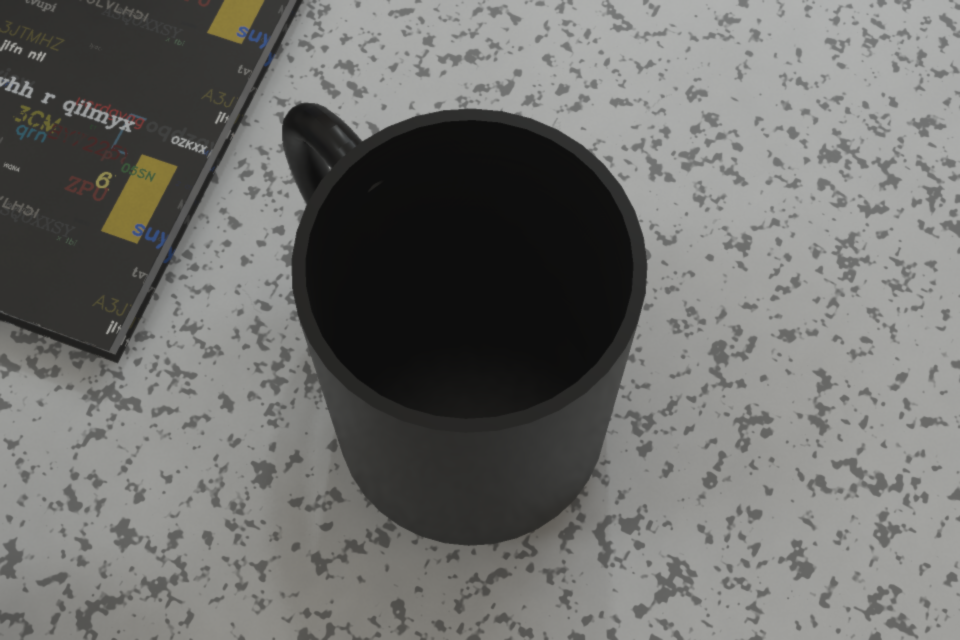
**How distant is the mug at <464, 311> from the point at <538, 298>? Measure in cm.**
2.3 cm

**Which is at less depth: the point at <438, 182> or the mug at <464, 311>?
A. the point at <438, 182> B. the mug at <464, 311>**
A. the point at <438, 182>

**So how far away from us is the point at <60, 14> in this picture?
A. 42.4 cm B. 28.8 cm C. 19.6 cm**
A. 42.4 cm

